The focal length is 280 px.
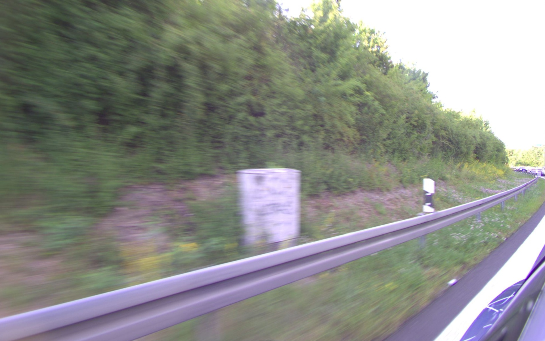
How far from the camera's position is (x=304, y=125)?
9.18 meters

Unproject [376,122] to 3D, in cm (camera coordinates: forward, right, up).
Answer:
(1271, 485, 196)

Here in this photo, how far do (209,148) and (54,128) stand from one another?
10.9 feet

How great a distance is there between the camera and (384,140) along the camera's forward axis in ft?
43.2

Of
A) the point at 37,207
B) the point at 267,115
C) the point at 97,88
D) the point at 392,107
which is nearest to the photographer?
the point at 37,207

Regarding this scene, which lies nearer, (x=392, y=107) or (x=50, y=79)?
(x=50, y=79)

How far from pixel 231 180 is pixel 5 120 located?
3.88 m

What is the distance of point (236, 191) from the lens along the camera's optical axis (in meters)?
4.83

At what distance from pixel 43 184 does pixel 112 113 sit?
75.8 inches

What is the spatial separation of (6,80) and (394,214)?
9.38 m

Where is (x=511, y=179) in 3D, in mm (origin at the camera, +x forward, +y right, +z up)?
(27492, 23634, -1106)

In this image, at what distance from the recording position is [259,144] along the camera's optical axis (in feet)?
26.8

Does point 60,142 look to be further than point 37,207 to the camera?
Yes

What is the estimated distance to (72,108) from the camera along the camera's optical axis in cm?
532

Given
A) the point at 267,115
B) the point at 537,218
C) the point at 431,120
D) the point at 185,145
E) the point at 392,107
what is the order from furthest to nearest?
the point at 431,120, the point at 392,107, the point at 537,218, the point at 267,115, the point at 185,145

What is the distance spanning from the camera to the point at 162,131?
6.08m

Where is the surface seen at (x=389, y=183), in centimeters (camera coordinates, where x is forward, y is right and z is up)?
(994, 425, -56)

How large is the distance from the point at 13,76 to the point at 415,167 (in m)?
13.8

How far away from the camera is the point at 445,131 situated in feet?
63.3

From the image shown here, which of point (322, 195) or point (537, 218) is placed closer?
point (322, 195)

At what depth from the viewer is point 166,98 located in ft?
20.0

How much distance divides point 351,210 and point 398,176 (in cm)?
445

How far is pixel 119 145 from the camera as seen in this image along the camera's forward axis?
6.15 metres
